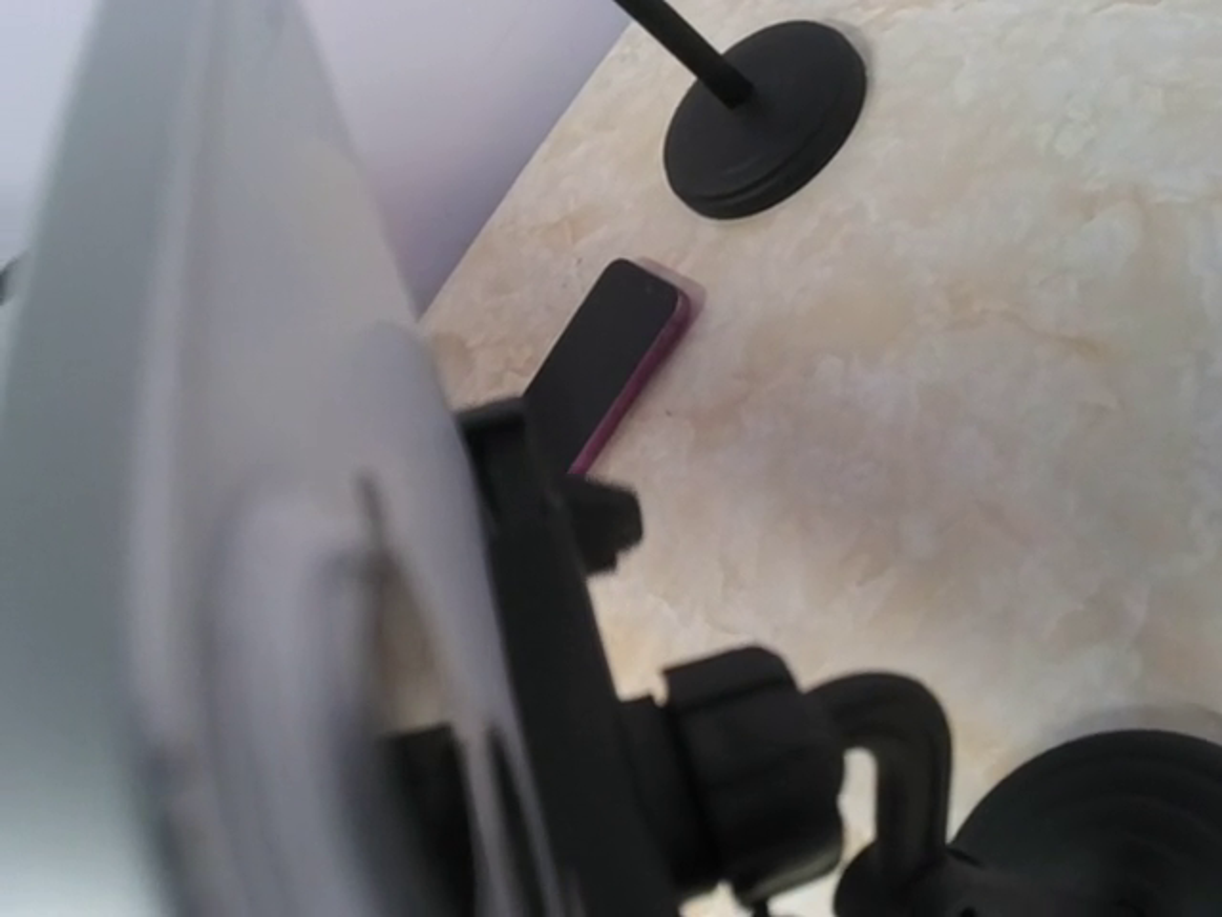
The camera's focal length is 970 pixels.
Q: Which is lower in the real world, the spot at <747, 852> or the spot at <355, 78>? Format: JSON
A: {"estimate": "spot at <355, 78>"}
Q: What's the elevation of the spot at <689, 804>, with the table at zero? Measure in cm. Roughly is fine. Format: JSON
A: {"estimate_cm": 21}
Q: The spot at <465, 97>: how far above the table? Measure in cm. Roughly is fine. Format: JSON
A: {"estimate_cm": 4}
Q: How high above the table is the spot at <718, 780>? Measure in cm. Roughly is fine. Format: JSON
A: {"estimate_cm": 21}
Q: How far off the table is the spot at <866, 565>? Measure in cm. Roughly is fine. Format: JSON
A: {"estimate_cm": 0}
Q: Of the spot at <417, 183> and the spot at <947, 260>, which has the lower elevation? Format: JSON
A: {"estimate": "spot at <947, 260>"}
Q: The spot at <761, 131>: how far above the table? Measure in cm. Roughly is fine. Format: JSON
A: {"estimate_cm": 2}
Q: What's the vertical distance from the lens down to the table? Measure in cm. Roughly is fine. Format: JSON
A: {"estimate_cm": 28}
